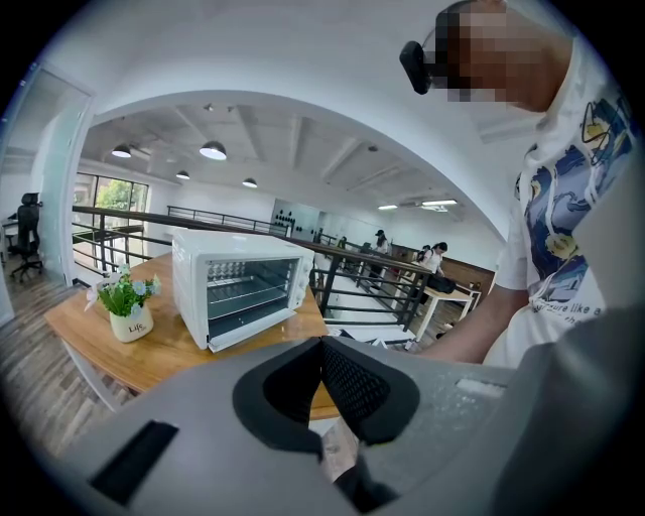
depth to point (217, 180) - 188 in
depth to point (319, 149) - 162 in
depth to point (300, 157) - 189 in
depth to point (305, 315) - 26 in
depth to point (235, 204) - 220 in
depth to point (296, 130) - 132 in
